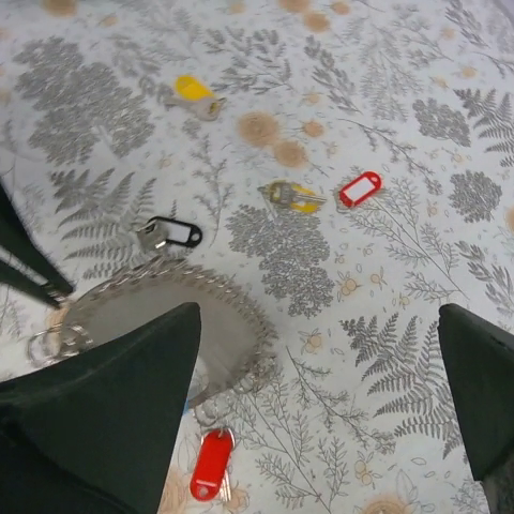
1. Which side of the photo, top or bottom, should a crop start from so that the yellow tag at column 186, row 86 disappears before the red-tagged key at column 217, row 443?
Top.
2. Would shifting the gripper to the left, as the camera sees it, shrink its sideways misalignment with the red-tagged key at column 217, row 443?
Yes.
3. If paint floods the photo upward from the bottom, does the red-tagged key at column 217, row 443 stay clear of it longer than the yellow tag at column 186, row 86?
No.
